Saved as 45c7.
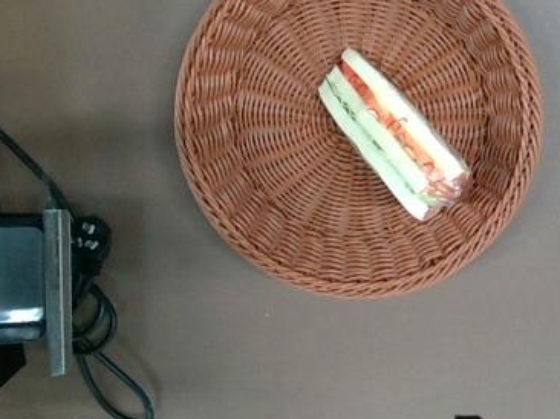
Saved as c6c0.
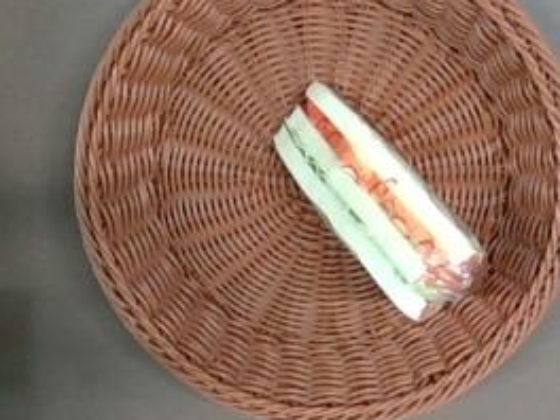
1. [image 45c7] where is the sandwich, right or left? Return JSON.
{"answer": "right"}
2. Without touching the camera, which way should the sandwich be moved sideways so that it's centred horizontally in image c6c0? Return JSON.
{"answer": "left"}
